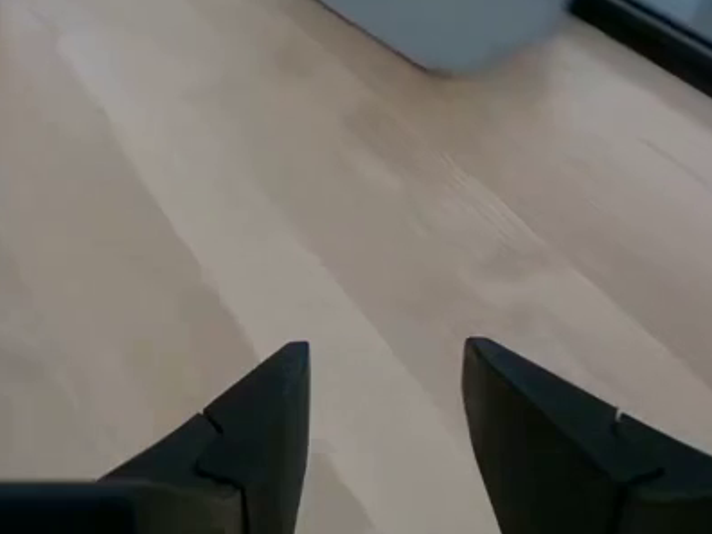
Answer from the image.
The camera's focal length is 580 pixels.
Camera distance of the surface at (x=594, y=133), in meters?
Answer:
0.324 meters
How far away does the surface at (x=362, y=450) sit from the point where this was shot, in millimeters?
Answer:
215 millimeters
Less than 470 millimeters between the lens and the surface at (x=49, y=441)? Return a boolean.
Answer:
True
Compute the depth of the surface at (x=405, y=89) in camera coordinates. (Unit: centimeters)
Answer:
34.2 centimeters
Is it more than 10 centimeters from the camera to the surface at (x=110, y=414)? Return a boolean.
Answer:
True
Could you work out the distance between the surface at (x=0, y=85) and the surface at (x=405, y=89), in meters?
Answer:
0.239 meters
